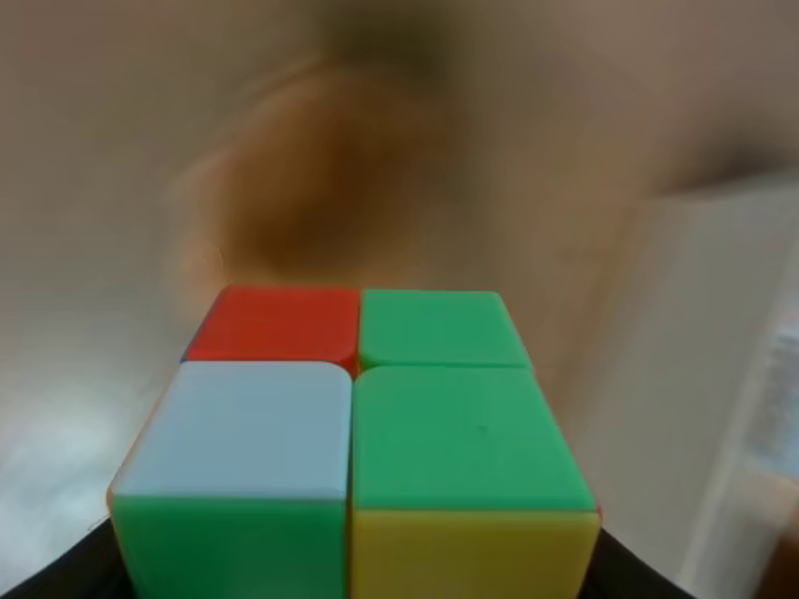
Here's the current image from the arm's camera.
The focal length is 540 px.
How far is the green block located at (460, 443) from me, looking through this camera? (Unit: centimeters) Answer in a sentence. The green block located at (460, 443) lies at roughly 6.1 cm from the camera.
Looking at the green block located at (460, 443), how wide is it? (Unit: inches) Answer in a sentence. The green block located at (460, 443) is roughly 0.9 in across.
